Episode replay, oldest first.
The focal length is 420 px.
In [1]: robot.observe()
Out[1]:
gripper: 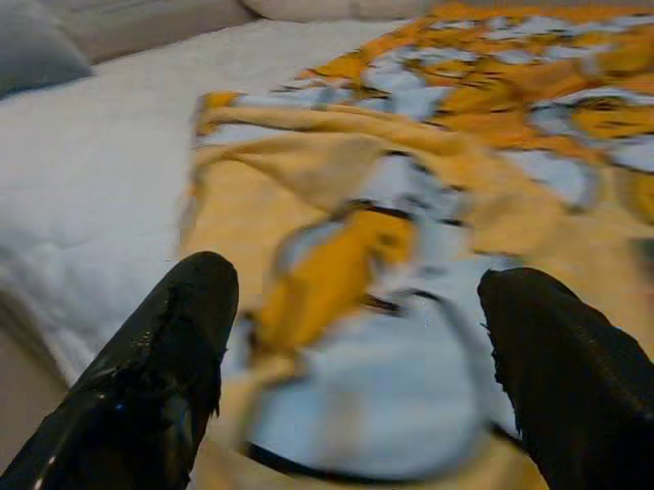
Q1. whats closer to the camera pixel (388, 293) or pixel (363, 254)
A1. Pixel (388, 293).

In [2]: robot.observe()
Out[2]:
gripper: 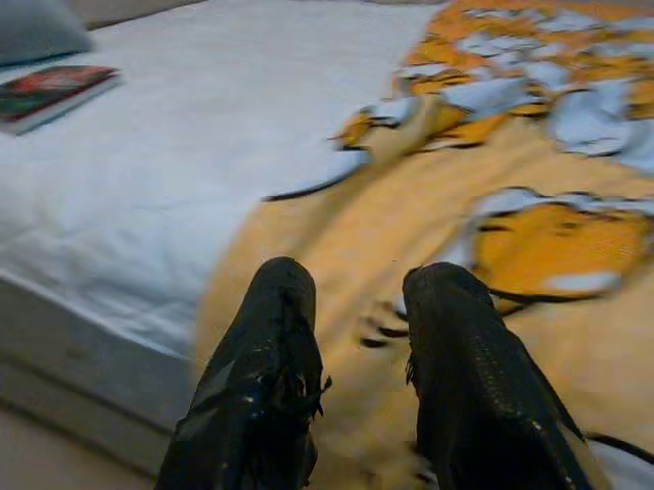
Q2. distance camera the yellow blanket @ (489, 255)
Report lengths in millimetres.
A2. Roughly 323 millimetres.

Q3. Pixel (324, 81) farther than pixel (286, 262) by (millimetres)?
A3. Roughly 567 millimetres.

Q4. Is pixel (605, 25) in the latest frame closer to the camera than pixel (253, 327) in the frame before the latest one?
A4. No.

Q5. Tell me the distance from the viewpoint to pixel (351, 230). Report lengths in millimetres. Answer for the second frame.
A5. Roughly 362 millimetres.

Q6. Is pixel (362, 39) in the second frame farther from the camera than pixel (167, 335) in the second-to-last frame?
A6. Yes.

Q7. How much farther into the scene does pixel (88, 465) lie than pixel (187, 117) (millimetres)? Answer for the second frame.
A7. Roughly 248 millimetres.

